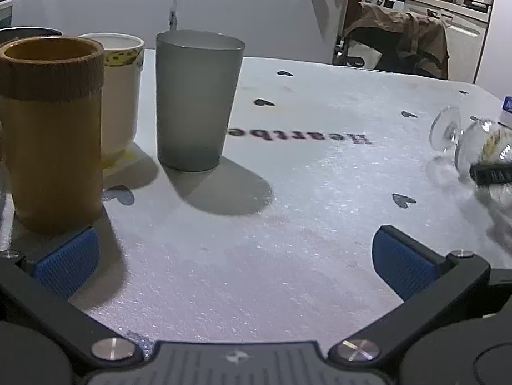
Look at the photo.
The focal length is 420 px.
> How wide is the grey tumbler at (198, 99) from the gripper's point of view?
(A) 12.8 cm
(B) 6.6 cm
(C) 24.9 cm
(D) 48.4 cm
B
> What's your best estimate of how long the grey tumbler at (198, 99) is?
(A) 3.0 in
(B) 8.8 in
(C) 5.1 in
C
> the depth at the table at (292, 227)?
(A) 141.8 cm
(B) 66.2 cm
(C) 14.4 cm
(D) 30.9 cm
D
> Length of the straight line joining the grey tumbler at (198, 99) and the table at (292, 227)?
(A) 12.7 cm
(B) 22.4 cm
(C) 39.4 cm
A
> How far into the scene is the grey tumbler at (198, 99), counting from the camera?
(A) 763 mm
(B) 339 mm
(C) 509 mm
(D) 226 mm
B
